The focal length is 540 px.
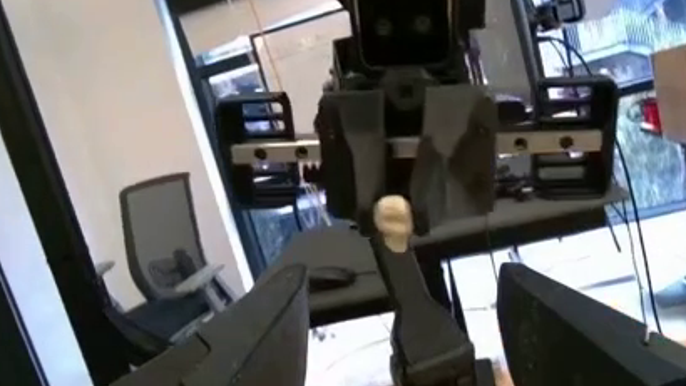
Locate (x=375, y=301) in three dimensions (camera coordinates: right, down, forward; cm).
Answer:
(6.1, 20.1, 100.2)

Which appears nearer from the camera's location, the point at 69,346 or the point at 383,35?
the point at 383,35

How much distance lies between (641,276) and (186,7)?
10.444 feet

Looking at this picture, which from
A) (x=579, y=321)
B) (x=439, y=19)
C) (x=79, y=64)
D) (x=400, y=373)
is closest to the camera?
(x=579, y=321)

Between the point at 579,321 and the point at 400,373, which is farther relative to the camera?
the point at 400,373

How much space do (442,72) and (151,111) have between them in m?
3.522

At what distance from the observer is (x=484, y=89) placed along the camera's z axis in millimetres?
233

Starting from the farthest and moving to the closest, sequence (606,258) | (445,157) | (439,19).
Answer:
(606,258) → (439,19) → (445,157)

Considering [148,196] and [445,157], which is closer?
[445,157]

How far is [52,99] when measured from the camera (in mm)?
3328

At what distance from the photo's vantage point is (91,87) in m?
3.407

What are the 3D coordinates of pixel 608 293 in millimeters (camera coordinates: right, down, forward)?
(1331, 503, 2662)

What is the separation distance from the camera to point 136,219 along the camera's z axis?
2630 mm

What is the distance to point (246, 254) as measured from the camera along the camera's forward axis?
375.4 centimetres

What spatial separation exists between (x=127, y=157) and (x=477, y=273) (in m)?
2.304

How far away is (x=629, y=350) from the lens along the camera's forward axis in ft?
0.221

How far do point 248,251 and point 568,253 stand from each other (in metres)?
2.087

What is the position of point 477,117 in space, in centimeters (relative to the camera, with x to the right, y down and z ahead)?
(5.9, -3.3, 23.3)

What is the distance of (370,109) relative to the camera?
0.242 metres

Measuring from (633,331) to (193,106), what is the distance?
3.785 m

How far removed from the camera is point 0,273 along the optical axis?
2413 mm

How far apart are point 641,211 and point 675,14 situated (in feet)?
3.876

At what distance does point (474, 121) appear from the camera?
23.3 centimetres
